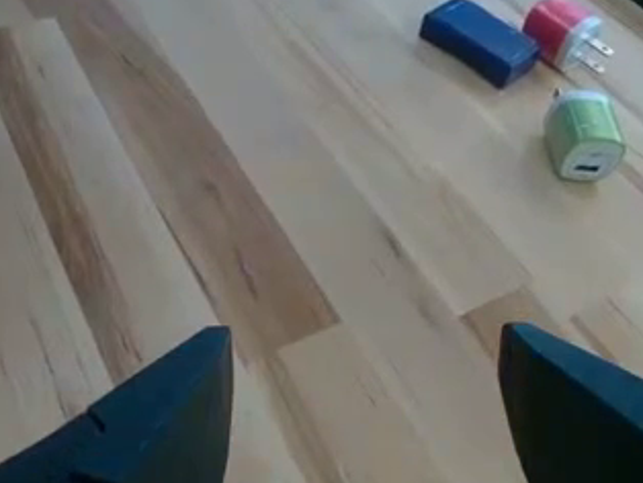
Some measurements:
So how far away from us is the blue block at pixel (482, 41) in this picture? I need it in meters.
About 0.369 meters

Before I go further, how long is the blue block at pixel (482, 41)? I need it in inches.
About 2.5 inches

